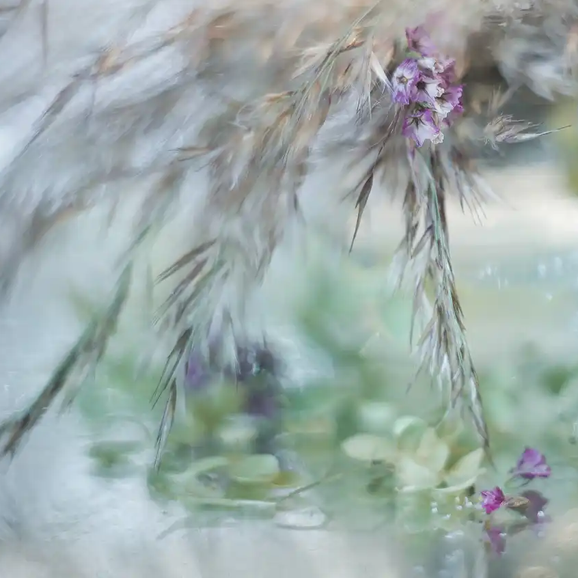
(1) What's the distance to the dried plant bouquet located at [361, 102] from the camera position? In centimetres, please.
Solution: 34.8
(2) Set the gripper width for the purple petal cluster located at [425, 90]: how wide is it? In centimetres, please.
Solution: 2.0
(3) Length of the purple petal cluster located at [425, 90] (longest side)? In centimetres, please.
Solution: 3.2
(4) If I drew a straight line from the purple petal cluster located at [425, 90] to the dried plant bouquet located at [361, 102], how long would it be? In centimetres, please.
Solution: 1.8
